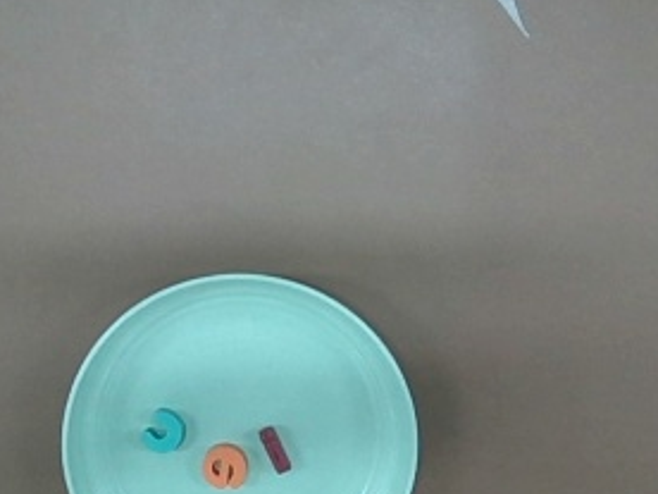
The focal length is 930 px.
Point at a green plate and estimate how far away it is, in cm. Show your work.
Position in the image: (237, 352)
Opposite edges: (63, 445), (416, 445)
Apparent size = 416 - 63 = 353 px
Physical size ≈ 19.6 cm
Distance = focal length × physical size / apparent size = 930 × 19.6 / 353 = 51.6 cm
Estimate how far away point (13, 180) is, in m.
0.518
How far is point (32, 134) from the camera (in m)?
0.515
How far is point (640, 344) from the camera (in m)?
0.541
